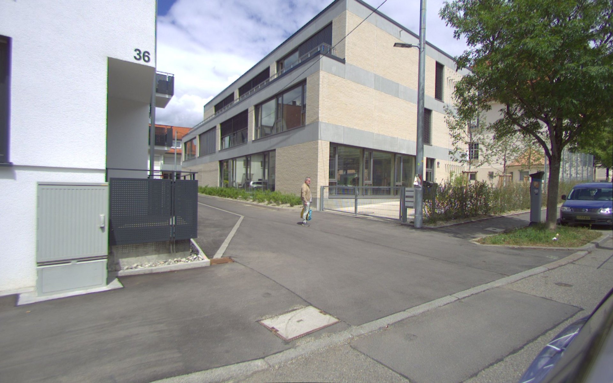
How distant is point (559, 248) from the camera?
757 cm

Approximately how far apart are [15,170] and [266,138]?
18223mm

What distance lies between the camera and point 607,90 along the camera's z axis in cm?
793

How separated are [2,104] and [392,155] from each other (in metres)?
20.2

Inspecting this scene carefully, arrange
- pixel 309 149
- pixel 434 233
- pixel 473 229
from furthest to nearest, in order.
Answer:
pixel 309 149 → pixel 473 229 → pixel 434 233

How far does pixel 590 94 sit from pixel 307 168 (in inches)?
464

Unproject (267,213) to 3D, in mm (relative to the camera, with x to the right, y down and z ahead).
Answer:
(-1676, 1155, 15138)

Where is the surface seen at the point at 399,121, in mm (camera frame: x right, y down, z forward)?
(6462, -4253, 21158)

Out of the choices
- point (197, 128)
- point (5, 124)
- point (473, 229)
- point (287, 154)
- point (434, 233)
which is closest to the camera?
point (5, 124)

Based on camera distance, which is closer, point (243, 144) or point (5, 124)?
point (5, 124)

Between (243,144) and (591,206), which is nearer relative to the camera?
(591,206)

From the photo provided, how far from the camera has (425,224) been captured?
11.0 meters

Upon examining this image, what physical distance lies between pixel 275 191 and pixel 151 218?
1418 cm

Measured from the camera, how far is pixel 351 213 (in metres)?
14.7

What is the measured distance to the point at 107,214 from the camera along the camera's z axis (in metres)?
4.77

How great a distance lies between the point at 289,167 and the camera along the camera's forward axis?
19205 mm

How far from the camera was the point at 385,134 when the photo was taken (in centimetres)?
2025

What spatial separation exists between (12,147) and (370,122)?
57.2ft

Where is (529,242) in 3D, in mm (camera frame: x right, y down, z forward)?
(5836, 1345, 8136)

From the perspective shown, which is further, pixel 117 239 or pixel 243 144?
pixel 243 144

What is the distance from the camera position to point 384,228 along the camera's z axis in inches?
411

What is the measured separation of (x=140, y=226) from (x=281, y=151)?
50.6ft

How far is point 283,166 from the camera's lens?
19.9 m
